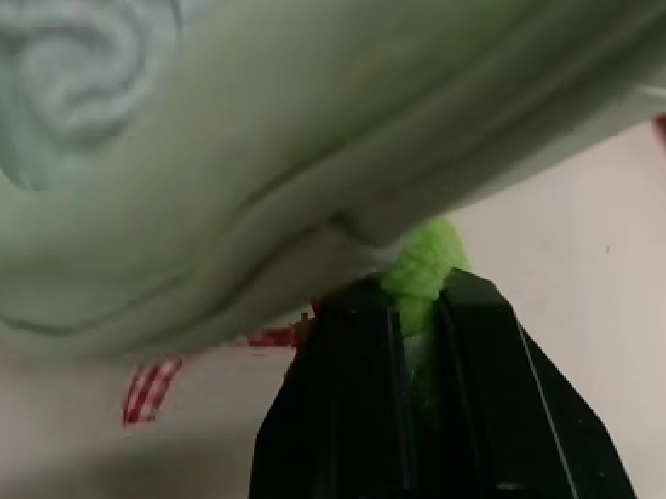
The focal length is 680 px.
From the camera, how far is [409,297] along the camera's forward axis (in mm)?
78

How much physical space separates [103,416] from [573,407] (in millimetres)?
83

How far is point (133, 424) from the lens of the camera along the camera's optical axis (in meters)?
0.121

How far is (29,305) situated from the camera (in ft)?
0.379

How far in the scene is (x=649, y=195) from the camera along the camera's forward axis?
10.26 inches

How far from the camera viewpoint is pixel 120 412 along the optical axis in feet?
0.393

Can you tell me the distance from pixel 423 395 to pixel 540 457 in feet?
0.052

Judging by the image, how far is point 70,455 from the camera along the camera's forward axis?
0.382 ft

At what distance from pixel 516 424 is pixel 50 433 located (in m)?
0.084

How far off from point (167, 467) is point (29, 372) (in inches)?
1.15

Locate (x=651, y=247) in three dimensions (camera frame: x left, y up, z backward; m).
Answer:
(-0.119, 0.001, -0.250)

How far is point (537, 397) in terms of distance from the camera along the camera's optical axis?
67 millimetres

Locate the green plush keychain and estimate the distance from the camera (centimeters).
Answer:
[421, 263], 7.9 centimeters

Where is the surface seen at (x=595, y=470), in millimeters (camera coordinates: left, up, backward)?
(-24, -20, -63)

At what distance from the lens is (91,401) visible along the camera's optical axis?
4.66 inches
